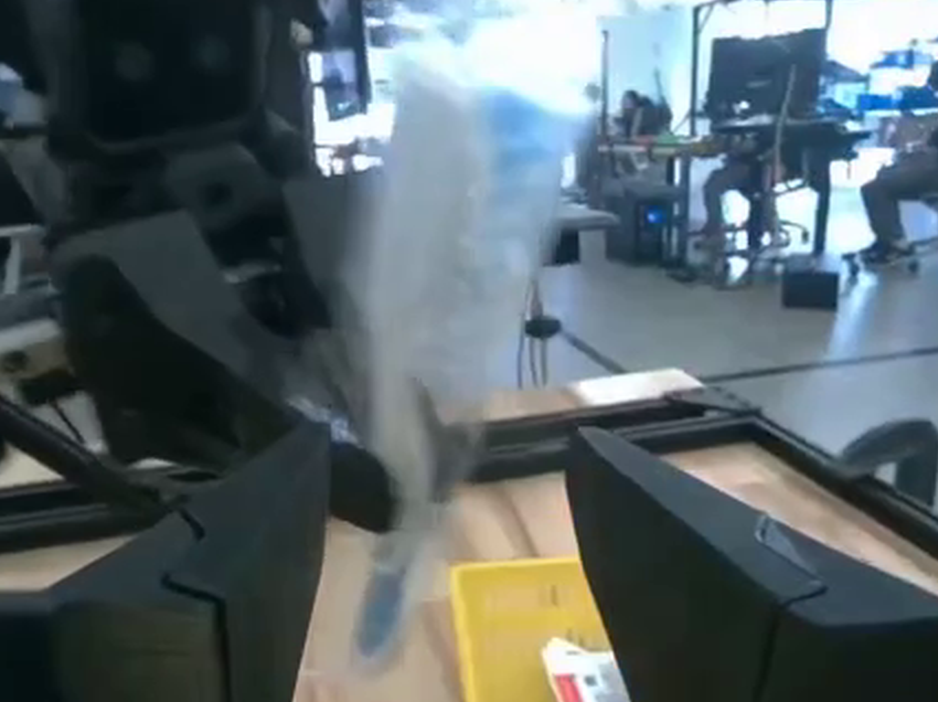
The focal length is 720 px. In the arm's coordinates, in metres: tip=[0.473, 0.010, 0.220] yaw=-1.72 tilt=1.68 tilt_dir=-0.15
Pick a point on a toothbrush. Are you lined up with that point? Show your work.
Toothbrush: at (385, 594)
Where the gripper would land if lowered straight down: (464, 451)
Error right in the image ≈ -0.014 m
Error up in the image ≈ 0.013 m (as if seen from straight overhead; perspective puts the point's pixel below the landing spot)
Image right, in the arm's axes = (cos(yaw), sin(yaw)) = (cos(-1.72), sin(-1.72)) = (-0.149, -0.989)
Image up, in the arm's axes = (-sin(yaw), cos(yaw)) = (0.989, -0.149)
Move = error right * image right + error up * image up = -0.014 * (-0.149, -0.989) + 0.013 * (0.989, -0.149) = (0.015, 0.012) m
Goal = tip + move = (0.473, 0.010) + (0.015, 0.012) = (0.488, 0.022) m
Length of the move = sqrt(0.015^2 + 0.012^2) = 0.019 m
Lined up (within 0.02 m)? 0.019 < 0.02, so yes
